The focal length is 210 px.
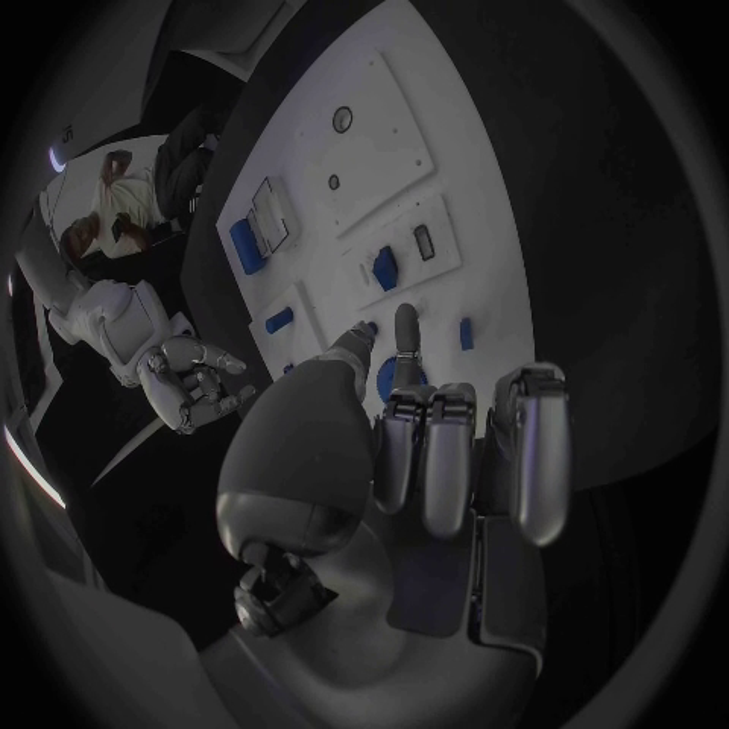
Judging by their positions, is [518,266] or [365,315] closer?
[518,266]

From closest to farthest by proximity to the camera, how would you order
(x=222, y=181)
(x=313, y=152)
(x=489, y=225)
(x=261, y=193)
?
(x=489, y=225) < (x=313, y=152) < (x=261, y=193) < (x=222, y=181)

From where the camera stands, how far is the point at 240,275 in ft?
0.991

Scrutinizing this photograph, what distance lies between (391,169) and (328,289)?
0.127 metres

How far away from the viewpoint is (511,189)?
12.0cm

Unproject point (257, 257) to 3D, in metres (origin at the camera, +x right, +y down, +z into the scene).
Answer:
(-0.150, -0.118, 0.243)

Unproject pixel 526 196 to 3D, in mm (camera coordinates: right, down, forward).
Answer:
(129, -110, 116)

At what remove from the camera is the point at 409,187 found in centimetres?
14.8

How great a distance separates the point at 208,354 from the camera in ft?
0.765

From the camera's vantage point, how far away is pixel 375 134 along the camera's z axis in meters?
0.136

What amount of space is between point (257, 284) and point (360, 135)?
0.764 feet

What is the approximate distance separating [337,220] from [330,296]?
0.242ft

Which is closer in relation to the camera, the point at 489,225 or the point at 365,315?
the point at 489,225

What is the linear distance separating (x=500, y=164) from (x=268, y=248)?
0.870 ft

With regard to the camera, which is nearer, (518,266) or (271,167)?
(518,266)

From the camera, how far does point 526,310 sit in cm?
14.7

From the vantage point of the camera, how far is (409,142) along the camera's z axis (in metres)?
0.129

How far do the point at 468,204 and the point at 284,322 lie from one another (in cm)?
22.8

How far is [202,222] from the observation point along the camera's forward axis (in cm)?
31.4

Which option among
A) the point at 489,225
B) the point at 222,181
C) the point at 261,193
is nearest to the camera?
the point at 489,225

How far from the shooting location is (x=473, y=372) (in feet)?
0.640

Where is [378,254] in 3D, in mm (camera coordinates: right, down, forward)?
(10, -79, 173)

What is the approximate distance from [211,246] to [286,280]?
245 millimetres
